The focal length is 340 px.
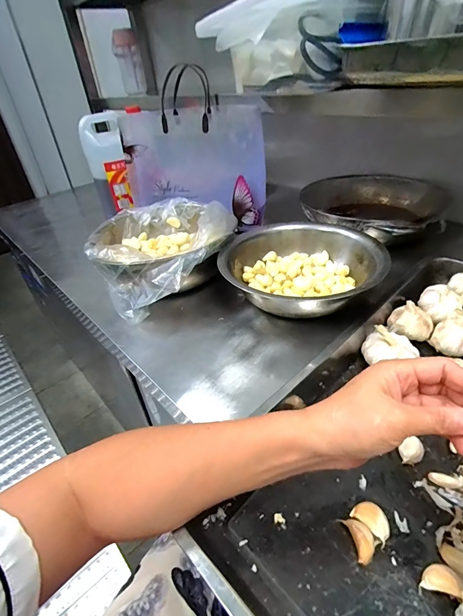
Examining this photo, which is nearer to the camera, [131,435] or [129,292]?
[131,435]

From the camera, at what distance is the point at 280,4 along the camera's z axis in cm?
50.0

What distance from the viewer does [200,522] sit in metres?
0.323

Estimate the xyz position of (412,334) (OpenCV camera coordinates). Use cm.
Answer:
(25.6, 3.8, 47.6)

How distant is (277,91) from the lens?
62.5cm

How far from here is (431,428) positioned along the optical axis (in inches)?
9.52

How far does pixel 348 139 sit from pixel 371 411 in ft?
3.629

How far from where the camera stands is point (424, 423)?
9.45 inches

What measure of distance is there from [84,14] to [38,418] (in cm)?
180.0

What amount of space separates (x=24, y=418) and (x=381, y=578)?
1.799m

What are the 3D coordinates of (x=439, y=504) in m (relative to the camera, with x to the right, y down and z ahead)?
(0.200, 0.189, 0.322)

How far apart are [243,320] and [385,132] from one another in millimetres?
933

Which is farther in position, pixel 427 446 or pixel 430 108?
pixel 430 108

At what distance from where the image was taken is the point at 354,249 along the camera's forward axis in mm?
610

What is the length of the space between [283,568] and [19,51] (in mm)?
2258

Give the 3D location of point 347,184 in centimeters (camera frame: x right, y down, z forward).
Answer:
(29.0, -31.0, 84.1)

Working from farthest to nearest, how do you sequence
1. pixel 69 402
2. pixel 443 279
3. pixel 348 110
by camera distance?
pixel 69 402, pixel 348 110, pixel 443 279

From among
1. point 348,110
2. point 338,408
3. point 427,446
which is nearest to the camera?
point 338,408

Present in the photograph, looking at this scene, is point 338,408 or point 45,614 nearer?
point 338,408

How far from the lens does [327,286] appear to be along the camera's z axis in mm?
611

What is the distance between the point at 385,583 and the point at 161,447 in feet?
0.715

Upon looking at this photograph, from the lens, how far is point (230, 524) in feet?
1.061

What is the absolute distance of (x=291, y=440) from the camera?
258mm
